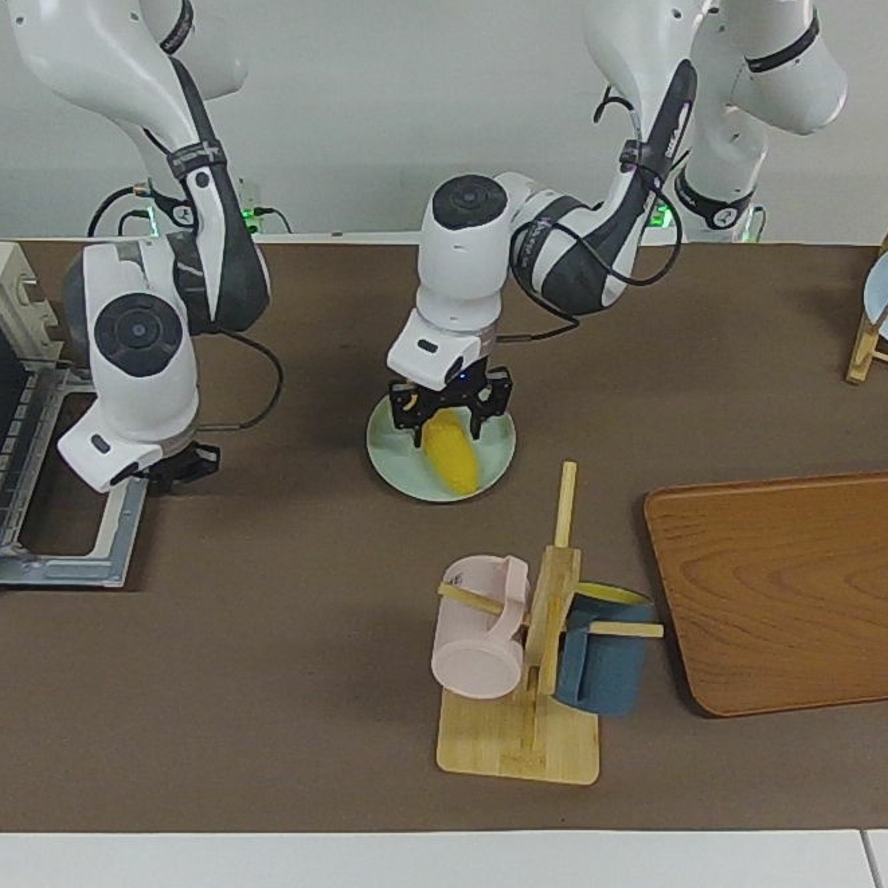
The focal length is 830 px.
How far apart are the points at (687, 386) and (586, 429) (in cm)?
15.7
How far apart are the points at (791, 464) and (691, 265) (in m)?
0.350
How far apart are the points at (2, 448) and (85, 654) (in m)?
0.278
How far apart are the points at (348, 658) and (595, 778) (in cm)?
27.7
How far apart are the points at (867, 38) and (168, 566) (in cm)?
166.4
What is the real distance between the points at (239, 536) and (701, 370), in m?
0.635
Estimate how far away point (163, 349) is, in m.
0.673
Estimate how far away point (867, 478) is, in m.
1.013
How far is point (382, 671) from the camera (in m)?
0.874
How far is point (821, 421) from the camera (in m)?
1.064
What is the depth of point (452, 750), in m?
0.819
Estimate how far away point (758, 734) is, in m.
0.842
